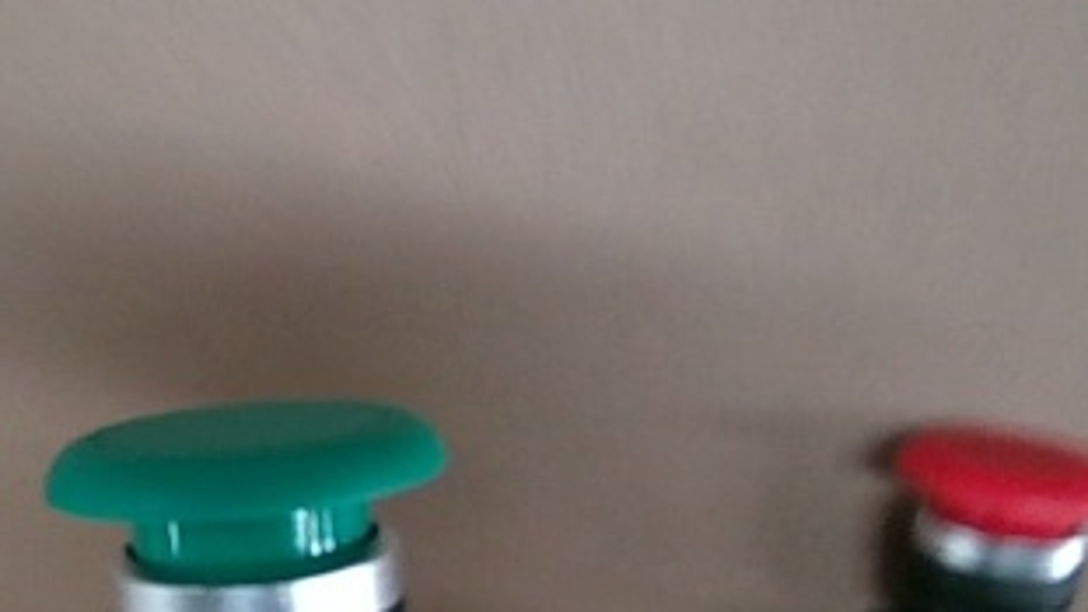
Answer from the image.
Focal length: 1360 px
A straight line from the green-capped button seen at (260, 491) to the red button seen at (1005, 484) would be sixteen centimetres long.
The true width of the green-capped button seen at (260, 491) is three centimetres.
